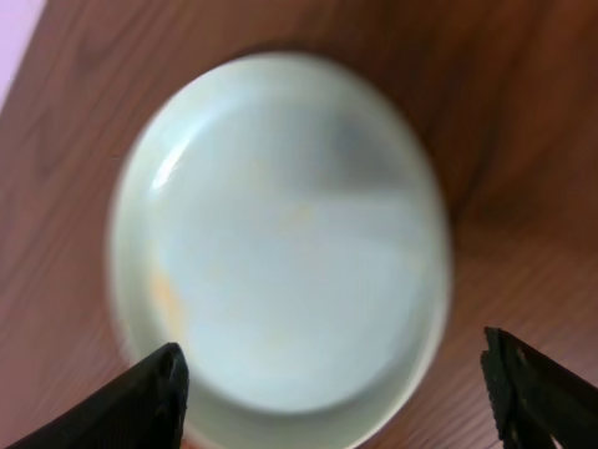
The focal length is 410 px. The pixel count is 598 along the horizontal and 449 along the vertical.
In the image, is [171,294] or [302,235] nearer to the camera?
[302,235]

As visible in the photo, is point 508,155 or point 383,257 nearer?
point 508,155

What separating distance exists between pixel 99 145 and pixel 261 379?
0.201 metres

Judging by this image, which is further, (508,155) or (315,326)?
(315,326)

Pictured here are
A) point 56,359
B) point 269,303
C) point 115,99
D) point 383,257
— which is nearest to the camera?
point 383,257

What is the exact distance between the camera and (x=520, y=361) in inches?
2.98

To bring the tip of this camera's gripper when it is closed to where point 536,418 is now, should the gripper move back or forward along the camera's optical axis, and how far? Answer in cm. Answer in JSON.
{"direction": "back", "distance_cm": 2.4}

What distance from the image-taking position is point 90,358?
30.6cm

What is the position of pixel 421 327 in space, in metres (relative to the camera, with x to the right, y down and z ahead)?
(0.051, 0.042, 0.163)

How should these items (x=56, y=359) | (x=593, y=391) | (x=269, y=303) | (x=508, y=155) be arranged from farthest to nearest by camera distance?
(x=56, y=359) → (x=269, y=303) → (x=508, y=155) → (x=593, y=391)

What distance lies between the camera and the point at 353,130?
18.1cm

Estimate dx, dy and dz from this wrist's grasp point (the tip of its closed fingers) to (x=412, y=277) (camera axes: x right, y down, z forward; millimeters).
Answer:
(42, -12, 72)

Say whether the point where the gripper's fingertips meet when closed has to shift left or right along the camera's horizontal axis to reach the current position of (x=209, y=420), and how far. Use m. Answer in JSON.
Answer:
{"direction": "left", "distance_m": 0.052}

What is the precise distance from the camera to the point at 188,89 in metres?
0.205

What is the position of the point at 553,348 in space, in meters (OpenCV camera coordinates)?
(0.093, 0.045, 0.141)

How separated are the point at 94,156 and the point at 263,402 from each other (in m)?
0.210

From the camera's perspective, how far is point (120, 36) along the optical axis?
279mm

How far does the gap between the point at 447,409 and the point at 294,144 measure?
137 millimetres

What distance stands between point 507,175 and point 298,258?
3.97 inches

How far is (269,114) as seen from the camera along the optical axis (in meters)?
0.203

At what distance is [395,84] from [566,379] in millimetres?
138

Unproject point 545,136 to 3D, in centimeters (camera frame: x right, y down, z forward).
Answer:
(9.0, -3.2, 14.2)

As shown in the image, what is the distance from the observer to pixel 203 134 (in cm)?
22.7

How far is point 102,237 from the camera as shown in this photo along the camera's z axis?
29.4 cm

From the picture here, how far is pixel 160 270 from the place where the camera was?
0.244 m

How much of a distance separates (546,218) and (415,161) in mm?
54

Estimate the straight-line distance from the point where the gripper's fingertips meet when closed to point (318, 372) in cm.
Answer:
10.6
